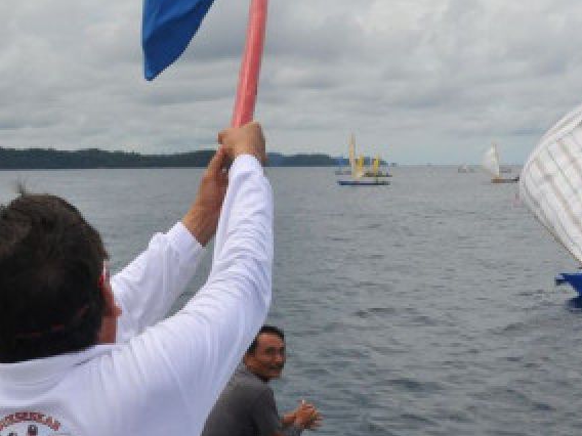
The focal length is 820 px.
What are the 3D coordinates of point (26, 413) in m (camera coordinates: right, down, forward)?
(-0.68, 0.51, 2.14)

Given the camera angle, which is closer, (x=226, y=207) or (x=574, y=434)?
(x=226, y=207)

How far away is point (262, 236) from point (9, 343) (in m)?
0.71

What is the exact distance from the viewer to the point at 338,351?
91.6 feet

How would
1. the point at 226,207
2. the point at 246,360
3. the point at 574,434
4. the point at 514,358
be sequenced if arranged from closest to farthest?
the point at 226,207 → the point at 246,360 → the point at 574,434 → the point at 514,358

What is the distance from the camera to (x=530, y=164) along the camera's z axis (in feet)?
125

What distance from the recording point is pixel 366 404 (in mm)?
21285

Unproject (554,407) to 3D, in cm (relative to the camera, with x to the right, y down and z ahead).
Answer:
(691, 498, 2077)

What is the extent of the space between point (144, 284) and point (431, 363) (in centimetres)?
2361

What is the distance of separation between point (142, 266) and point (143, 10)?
246cm

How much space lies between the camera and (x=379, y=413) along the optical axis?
20.4 metres

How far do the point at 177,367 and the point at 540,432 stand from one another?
725 inches

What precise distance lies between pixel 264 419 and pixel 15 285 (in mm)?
5303

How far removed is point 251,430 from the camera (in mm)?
7218

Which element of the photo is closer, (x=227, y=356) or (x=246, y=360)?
(x=227, y=356)

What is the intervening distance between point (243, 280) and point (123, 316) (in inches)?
37.7

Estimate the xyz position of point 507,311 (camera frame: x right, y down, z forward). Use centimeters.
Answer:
(954, 413, 3518)

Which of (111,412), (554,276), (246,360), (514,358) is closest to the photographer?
(111,412)

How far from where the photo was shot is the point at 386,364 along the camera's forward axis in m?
25.7

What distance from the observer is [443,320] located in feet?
110

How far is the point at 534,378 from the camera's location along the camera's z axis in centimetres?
2373

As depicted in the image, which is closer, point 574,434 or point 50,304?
point 50,304

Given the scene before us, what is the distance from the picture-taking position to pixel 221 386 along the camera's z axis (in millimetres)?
2206
